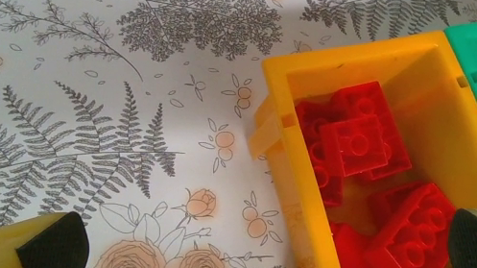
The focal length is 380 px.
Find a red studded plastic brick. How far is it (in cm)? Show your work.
Position in the image: (406, 254)
Edges: (388, 220), (446, 264)
Span in the image = sqrt((446 - 388)^2 + (264 - 220)^2) = 73 px
Physical span ≈ 3.8 cm
Distance from the camera = focal length * physical span / span in the image = 380 * 3.8 / 73 = 19.8 cm
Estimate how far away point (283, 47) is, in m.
0.290
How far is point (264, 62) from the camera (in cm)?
19.4
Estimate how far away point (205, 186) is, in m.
0.242
